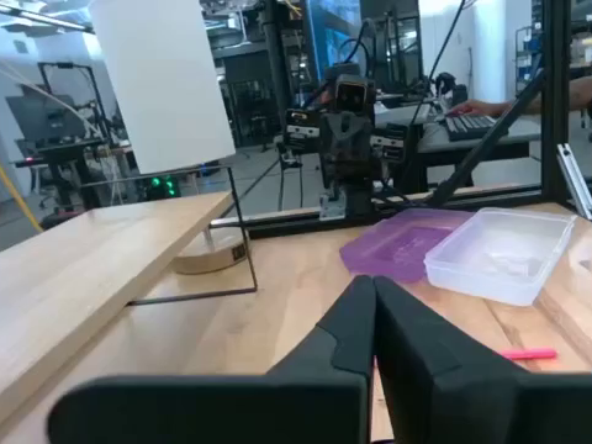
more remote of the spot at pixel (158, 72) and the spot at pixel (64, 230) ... the spot at pixel (158, 72)
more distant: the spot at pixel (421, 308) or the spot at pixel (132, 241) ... the spot at pixel (132, 241)
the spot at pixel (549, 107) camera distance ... 64.4 cm
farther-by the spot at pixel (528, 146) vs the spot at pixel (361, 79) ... 43.8 cm
